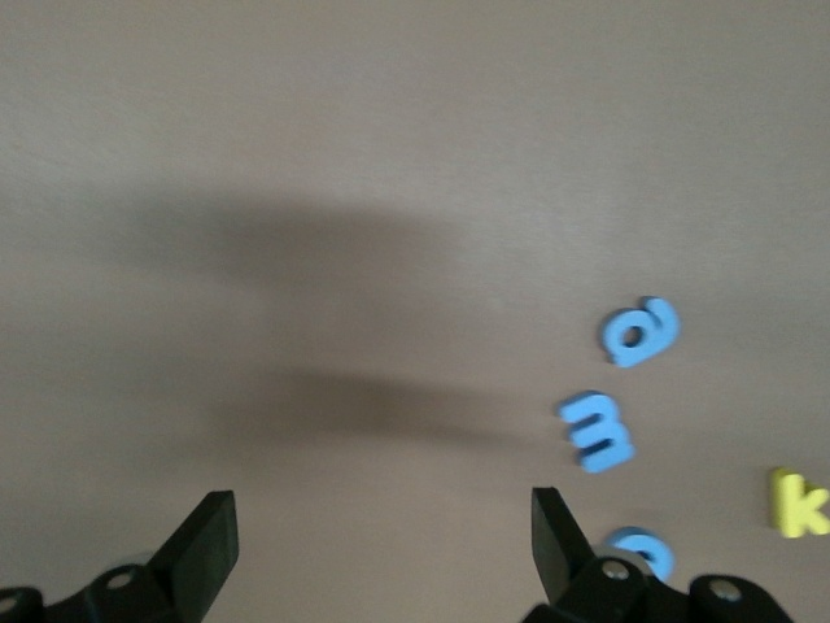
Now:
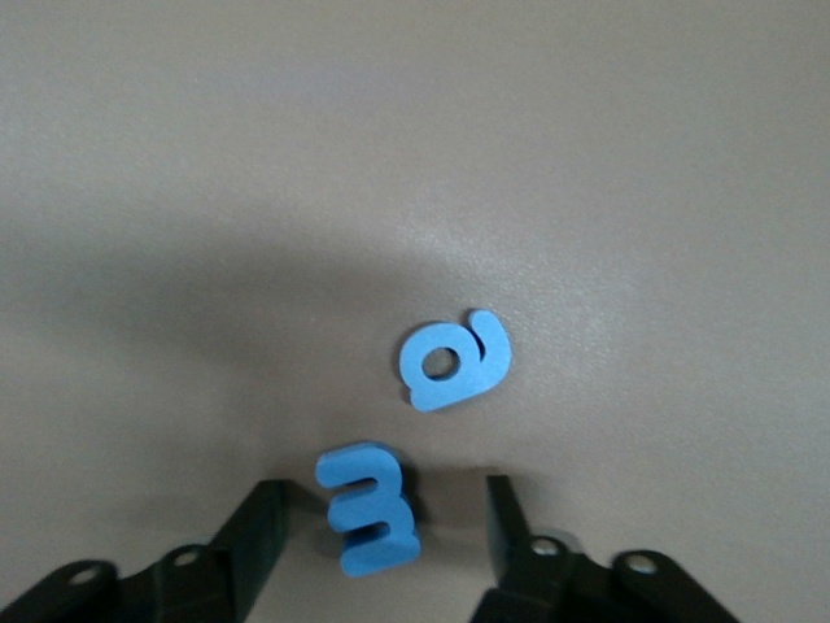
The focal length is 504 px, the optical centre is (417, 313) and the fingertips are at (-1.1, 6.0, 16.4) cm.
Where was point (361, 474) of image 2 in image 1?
[590, 412]
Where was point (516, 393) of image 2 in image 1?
[683, 347]
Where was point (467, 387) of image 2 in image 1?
[652, 349]
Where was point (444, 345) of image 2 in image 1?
[634, 325]
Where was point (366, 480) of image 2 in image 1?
[594, 415]
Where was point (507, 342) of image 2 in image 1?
[676, 316]
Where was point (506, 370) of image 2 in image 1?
[677, 336]
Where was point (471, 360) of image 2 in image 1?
[653, 331]
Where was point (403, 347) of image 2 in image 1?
[605, 327]
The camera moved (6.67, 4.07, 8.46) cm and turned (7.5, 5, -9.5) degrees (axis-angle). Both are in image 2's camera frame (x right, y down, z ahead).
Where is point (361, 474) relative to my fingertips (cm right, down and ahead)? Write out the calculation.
Same point in image 1: (590, 412)
Lens distortion: small
Corrected for the turn = (590, 412) rotated by (-7.5, -5, 9.5) degrees = (524, 504)
Disparity in x = 524 - 361 = 163 px
Pixels from centre = 524 - 417 = 107 px
Depth = (focal length * move right - pixels from centre * move ahead) / disparity = (504 * 6.67 - 107 * 8.46) / 163 = (3361.68 - 905.22) / 163 = 2456.46 / 163 = 15.1 cm
Right of the camera = (x - centre x) * depth / focal length = (361 - 417) * 15.1 / 504 = -1.7 cm
Down from the camera = (y - centre y) * depth / focal length = (474 - 313) * 15.1 / 504 = 4.8 cm
From the fingertips = (right, down, depth) - fingertips = (-1.7, 4.8, 15.1) - (-1.1, 6.0, 16.4) = (-0.6, -1.2, -1.3) cm
Between the fingers? maybe
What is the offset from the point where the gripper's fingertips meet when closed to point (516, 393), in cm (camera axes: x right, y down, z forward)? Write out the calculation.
Same point in image 1: (683, 347)
Lens distortion: small
Corrected for the turn = (683, 347) rotated by (-7.5, -5, 9.5) degrees = (620, 451)
Disparity in x = 620 - 516 = 104 px
Pixels from centre = 620 - 417 = 203 px
Depth = (focal length * move right - pixels from centre * move ahead) / disparity = (504 * 6.67 - 203 * 8.46) / 104 = (3361.68 - 1717.38) / 104 = 1644.3 / 104 = 15.8 cm
Right of the camera = (x - centre x) * depth / focal length = (516 - 417) * 15.8 / 504 = 3.1 cm
Down from the camera = (y - centre y) * depth / focal length = (393 - 313) * 15.8 / 504 = 2.5 cm
From the fingertips = (right, down, depth) - fingertips = (3.1, 2.5, 15.8) - (-1.1, 6.0, 16.4) = (4.2, -3.5, -0.6) cm
Between the fingers? no
